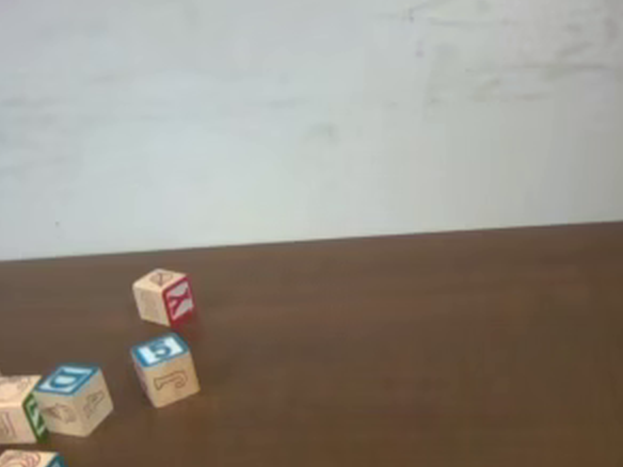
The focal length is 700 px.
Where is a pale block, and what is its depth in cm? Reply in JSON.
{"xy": [165, 369], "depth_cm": 42.5}
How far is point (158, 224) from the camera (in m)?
0.647
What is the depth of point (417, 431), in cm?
38.8
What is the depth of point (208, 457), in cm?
38.6
